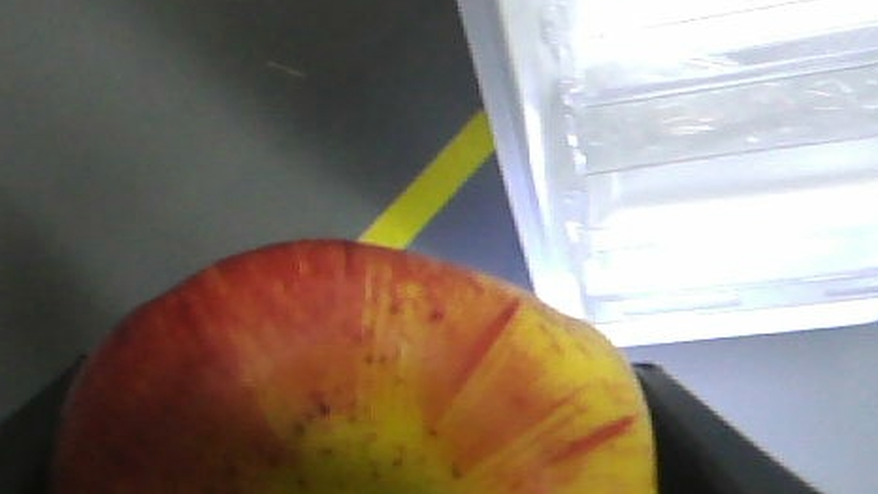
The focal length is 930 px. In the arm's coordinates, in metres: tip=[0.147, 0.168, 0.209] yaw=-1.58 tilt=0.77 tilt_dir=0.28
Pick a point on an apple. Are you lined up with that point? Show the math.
Apple: pixel (358, 432)
Going straight down, the gripper lands at: (371, 427)
Gap right in the image: about 0.007 m
Gap up in the image: about -0.005 m
Image right, in the arm's axes = (cos(yaw), sin(yaw)) = (cos(-1.58), sin(-1.58)) = (-0.009, -1.000)
Image up, in the arm's axes = (-sin(yaw), cos(yaw)) = (1.000, -0.009)
Move = gap right * image right + gap up * image up = 0.007 * (-0.009, -1.000) + (-0.005) * (1.000, -0.009) = (-0.005, -0.007) m
Goal = tip + move = (0.147, 0.168) + (-0.005, -0.007) = (0.142, 0.161) m
Length of the move = sqrt((-0.005)^2 + (-0.007)^2) = 0.009 m
Lined up (within 0.02 m)? 0.009 < 0.02, so yes
